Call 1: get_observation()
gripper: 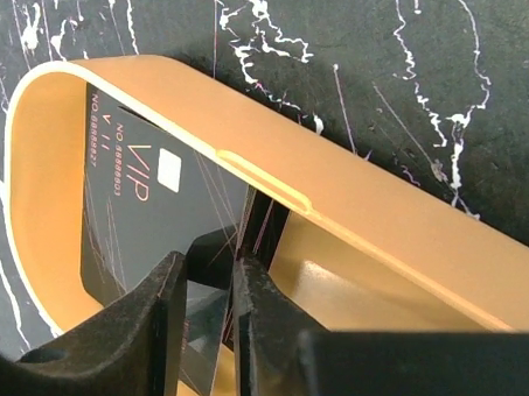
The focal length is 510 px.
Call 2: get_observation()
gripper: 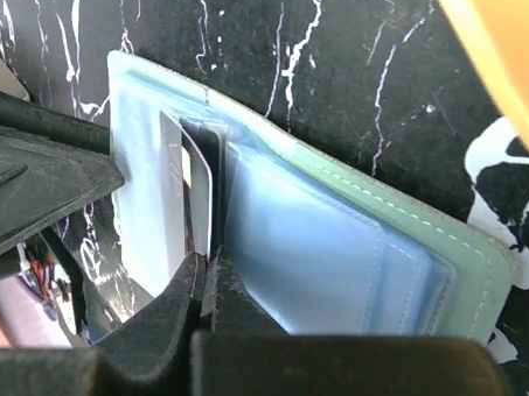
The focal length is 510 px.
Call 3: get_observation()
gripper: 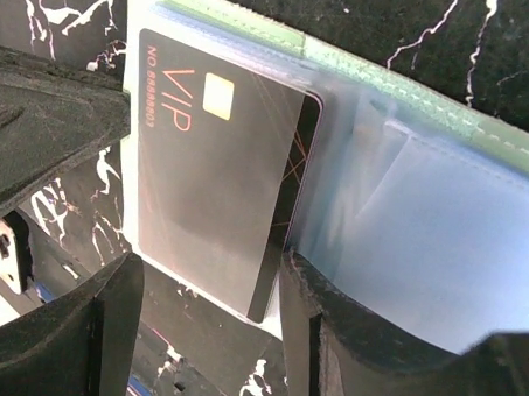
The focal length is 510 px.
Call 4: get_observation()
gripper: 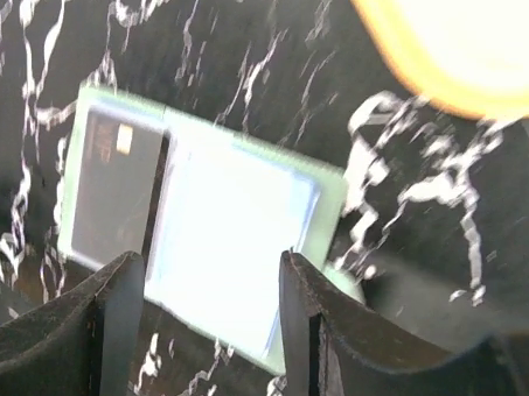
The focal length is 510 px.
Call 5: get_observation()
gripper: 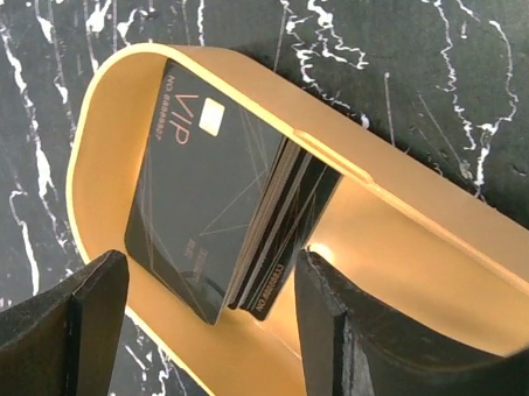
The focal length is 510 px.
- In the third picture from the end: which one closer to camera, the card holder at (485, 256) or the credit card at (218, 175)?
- The card holder
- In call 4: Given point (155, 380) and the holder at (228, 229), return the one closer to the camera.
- The holder at (228, 229)
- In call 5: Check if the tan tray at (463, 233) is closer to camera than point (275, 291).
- Yes
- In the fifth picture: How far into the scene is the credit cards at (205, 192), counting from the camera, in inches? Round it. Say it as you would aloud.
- Seven inches
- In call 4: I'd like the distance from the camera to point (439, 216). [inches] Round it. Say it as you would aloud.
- Eight inches
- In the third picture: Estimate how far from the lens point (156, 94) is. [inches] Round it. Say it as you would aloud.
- Six inches
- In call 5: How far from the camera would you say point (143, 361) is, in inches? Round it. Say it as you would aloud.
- Eleven inches
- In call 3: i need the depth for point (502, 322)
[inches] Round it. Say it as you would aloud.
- Five inches
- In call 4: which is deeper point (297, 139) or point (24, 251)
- Point (24, 251)
